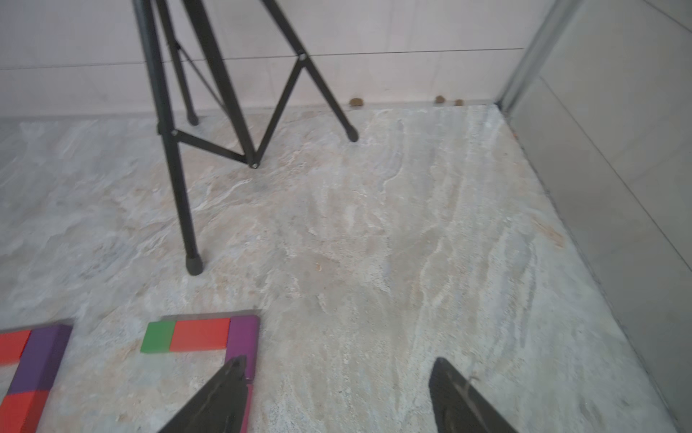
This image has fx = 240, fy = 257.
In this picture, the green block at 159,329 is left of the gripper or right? Left, I think.
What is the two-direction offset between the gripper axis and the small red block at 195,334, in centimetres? The alignment correction needed for the small red block at 195,334 in the gripper's own frame is 15.2 cm to the left and 12.4 cm down.
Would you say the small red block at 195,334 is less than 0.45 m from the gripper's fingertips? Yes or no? Yes
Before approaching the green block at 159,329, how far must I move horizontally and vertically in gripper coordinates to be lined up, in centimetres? In the gripper frame, pointing the fingers straight at the green block at 159,329 calls for a shift of 19.3 cm to the left and 12.2 cm down.
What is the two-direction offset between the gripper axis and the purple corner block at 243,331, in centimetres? It's 10.2 cm to the left and 12.3 cm down.
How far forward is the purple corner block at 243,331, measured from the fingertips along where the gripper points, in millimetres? Estimated 125 mm.
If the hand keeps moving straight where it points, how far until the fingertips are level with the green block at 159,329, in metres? 0.124 m.
